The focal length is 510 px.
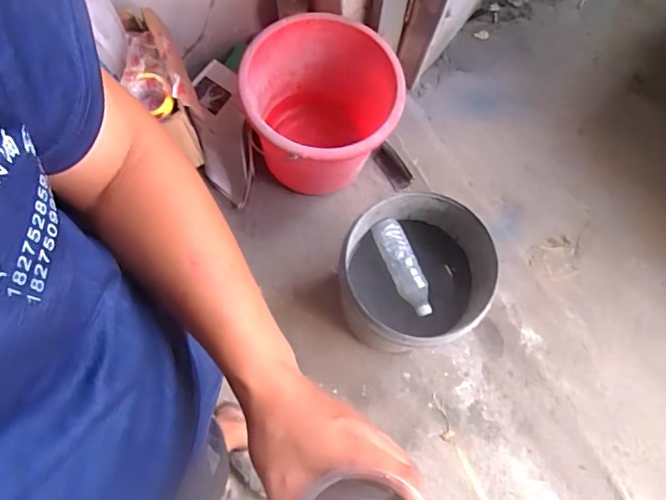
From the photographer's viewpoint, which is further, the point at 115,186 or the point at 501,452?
the point at 501,452

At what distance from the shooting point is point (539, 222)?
60.38 inches

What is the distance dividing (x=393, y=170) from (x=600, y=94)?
2.702 feet

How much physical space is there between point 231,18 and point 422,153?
68.7cm

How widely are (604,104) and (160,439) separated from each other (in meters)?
1.794

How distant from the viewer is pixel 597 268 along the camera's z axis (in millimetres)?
1471

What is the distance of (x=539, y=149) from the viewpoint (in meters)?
1.552

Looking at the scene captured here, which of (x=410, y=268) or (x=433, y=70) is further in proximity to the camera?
(x=433, y=70)

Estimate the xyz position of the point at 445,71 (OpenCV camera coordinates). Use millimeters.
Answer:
(376, -594, 1693)

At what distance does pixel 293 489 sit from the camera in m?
0.316

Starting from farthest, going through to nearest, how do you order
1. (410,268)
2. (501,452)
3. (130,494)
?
(501,452) > (410,268) > (130,494)

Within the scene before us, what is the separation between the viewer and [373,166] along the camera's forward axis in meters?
1.458

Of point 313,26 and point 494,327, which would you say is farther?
point 494,327

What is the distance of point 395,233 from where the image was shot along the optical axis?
3.674 feet

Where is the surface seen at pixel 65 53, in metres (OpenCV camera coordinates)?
(-0.148, -0.108, 0.280)

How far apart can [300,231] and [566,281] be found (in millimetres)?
752

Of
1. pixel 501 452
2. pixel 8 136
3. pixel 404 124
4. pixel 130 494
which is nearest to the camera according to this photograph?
pixel 8 136

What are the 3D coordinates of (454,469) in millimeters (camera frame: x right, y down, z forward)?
(303, 546, 1262)

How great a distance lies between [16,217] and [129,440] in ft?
0.497

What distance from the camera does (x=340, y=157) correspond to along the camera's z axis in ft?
3.614

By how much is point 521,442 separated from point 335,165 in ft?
2.738

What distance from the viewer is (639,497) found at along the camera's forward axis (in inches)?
48.93

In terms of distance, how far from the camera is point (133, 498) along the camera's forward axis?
31.3cm
